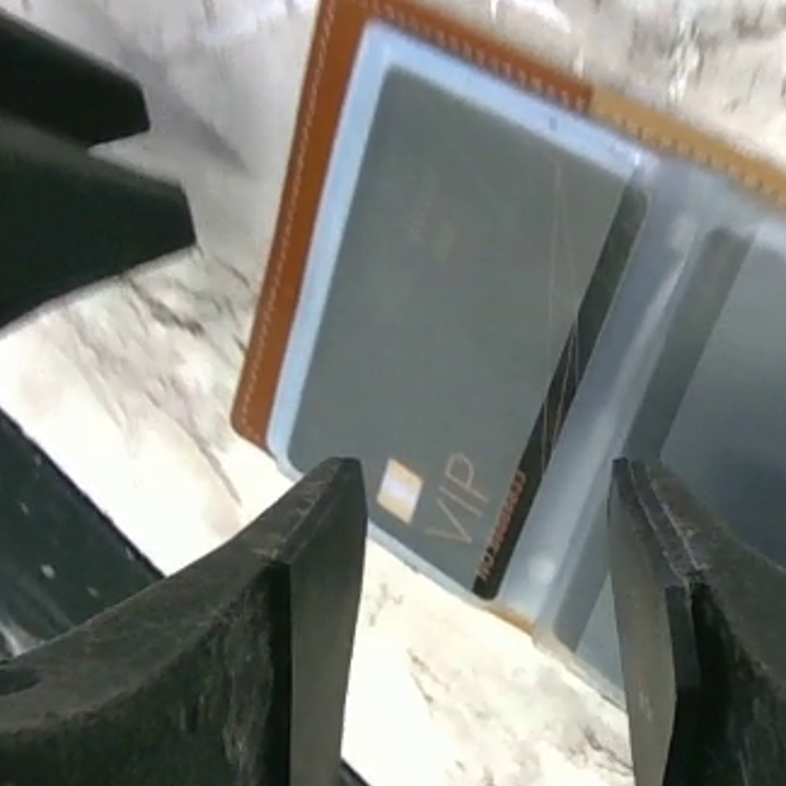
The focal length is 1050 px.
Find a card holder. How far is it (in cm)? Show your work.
Location: (569, 293)
Edge pixels: (554, 642), (784, 173)
Span in pixels = sqrt((784 - 554)^2 + (642 - 173)^2) = 522 px
Real span: about 9.3 cm
Distance = focal length * real span / span in pixels = 1050 * 9.3 / 522 = 18.7 cm
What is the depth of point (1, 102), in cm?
19.6
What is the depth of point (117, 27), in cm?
22.6
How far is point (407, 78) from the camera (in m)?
0.179
